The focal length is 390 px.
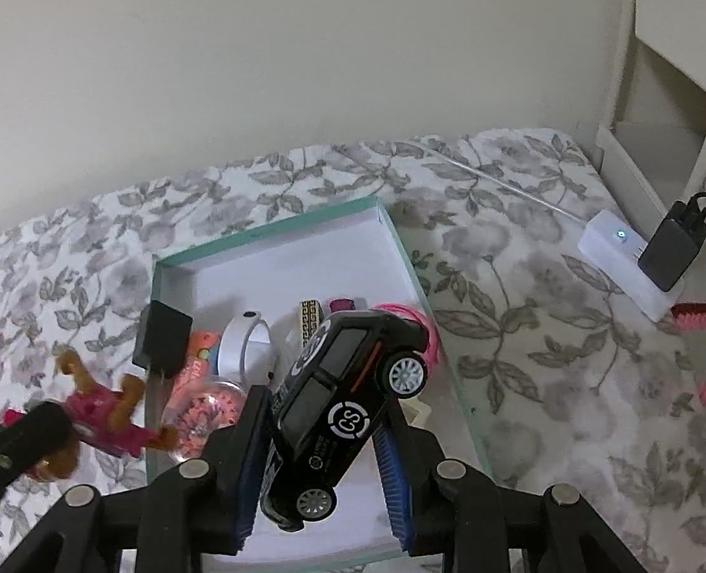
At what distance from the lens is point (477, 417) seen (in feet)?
0.845

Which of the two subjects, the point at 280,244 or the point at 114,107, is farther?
the point at 114,107

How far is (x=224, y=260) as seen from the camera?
1.204ft

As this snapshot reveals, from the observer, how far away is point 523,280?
0.320 meters

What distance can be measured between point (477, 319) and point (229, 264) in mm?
236

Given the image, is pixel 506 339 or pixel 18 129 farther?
pixel 18 129

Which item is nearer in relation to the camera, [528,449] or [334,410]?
[334,410]

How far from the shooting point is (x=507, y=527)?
65 millimetres

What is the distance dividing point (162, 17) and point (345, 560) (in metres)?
0.560

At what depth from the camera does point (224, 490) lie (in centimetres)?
7.1

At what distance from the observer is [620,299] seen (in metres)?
0.295

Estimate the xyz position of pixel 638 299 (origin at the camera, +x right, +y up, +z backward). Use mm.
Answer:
(264, -10, -286)

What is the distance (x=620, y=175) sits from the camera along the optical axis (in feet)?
1.390

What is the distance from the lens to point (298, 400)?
0.097 meters

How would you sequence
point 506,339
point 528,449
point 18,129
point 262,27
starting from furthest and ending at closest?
point 18,129 > point 262,27 > point 506,339 > point 528,449

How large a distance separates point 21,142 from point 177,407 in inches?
21.47

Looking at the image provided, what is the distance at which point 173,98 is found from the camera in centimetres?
41.8

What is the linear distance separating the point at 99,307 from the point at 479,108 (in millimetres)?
516

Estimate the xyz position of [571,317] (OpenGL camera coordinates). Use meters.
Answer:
(0.187, -0.026, -0.293)

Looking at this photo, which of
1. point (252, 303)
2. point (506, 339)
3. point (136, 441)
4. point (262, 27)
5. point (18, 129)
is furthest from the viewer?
point (18, 129)

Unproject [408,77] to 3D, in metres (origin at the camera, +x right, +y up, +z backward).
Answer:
(0.071, 0.252, -0.417)

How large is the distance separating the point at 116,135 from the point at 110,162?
0.168 ft

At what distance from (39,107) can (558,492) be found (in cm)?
66.9
